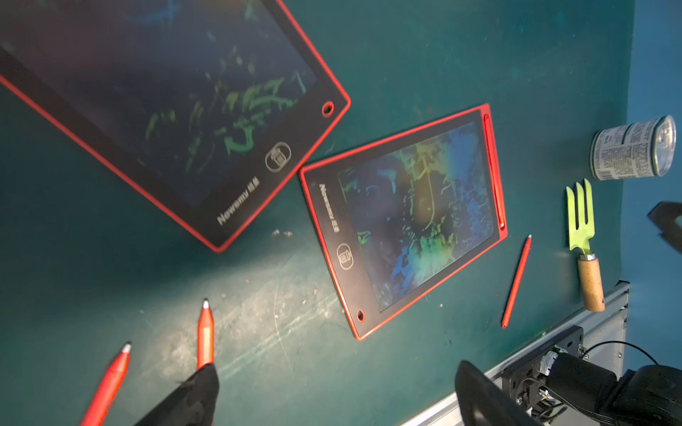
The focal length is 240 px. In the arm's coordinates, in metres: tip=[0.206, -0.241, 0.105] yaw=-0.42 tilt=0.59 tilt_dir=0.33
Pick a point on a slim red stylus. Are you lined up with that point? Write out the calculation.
Slim red stylus: pixel (526, 246)
Where the gripper would land: (282, 292)
Error right in the image ≈ 0.308 m
Error up in the image ≈ 0.014 m
Image right, in the arm's axes = (cos(yaw), sin(yaw)) = (cos(-0.42), sin(-0.42)) = (0.913, -0.408)
Image up, in the arm's axes = (-sin(yaw), cos(yaw)) = (0.408, 0.913)
Move = error right * image right + error up * image up = 0.308 * (0.913, -0.408) + 0.014 * (0.408, 0.913) = (0.287, -0.113) m
Target = tip + move = (0.206, -0.241) + (0.287, -0.113) = (0.493, -0.354) m
Length of the move = sqrt(0.287^2 + (-0.113)^2) = 0.308 m
Lined up (within 0.02 m)? 0.308 >= 0.02, so no
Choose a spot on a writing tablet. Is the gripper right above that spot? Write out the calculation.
Writing tablet: pixel (406, 200)
Where the gripper would land: (282, 292)
Error right in the image ≈ 0.113 m
Error up in the image ≈ 0.065 m
Image right, in the arm's axes = (cos(yaw), sin(yaw)) = (cos(-0.42), sin(-0.42)) = (0.913, -0.408)
Image up, in the arm's axes = (-sin(yaw), cos(yaw)) = (0.408, 0.913)
Move = error right * image right + error up * image up = 0.113 * (0.913, -0.408) + 0.065 * (0.408, 0.913) = (0.130, 0.013) m
Target = tip + move = (0.206, -0.241) + (0.130, 0.013) = (0.336, -0.228) m
Length of the move = sqrt(0.130^2 + 0.013^2) = 0.131 m
Lined up (within 0.02 m)? 0.131 >= 0.02, so no
